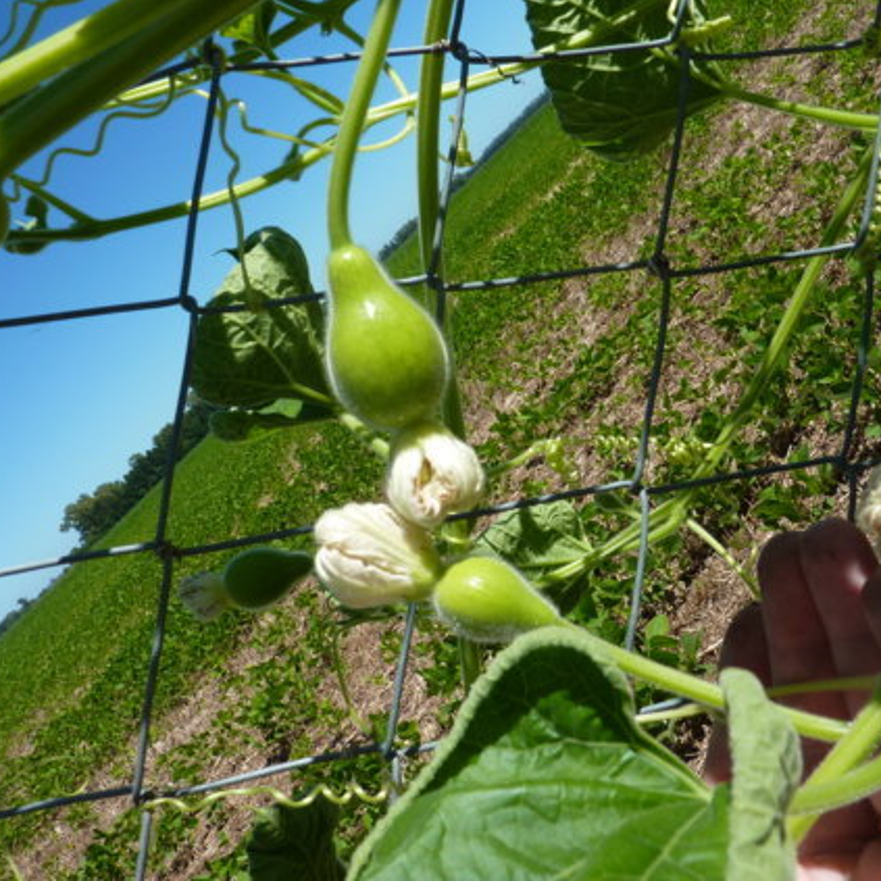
Operator: teleop here, will the white flower near 373,557 fit between the pads at 5 cm open?
1: No
2: Yes
Robot: 2
Operator: At what distance from the camera does the white flower near 373,557 appear?
1: 36.8 cm
2: 18.8 cm
Robot: 1
Operator: which of the thick green stem near 705,688 and the green leaf near 613,78 does the camera see from farther away
1: the thick green stem
2: the green leaf
Robot: 2
